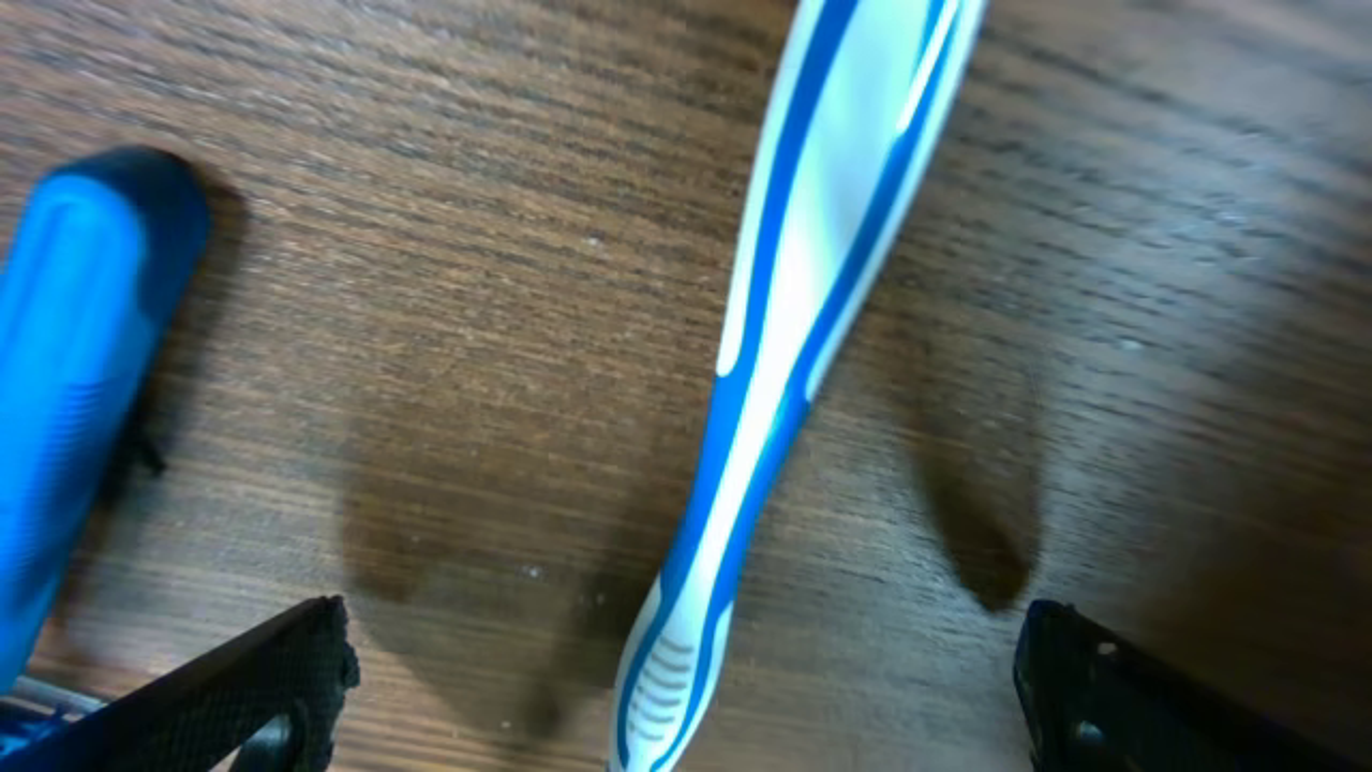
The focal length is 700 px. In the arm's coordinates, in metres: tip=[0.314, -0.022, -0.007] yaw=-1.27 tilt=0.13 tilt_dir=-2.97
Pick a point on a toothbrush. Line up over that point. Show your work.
Toothbrush: pixel (873, 61)
Where the gripper would land: (679, 634)
Gap right in the picture: about 0.016 m
Gap up in the picture: about 0.072 m
Picture right, in the arm's axes = (cos(yaw), sin(yaw)) = (cos(-1.27), sin(-1.27)) = (0.296, -0.955)
Picture up, in the arm's axes = (-sin(yaw), cos(yaw)) = (0.955, 0.296)
Move = gap right * picture right + gap up * picture up = 0.016 * (0.296, -0.955) + 0.072 * (0.955, 0.296) = (0.073, 0.006) m
Target = tip + move = (0.314, -0.022) + (0.073, 0.006) = (0.387, -0.016) m
Distance to move = sqrt(0.073^2 + 0.006^2) = 0.073 m
Lined up to begin with (within 0.02 m)? 0.073 >= 0.02, so no
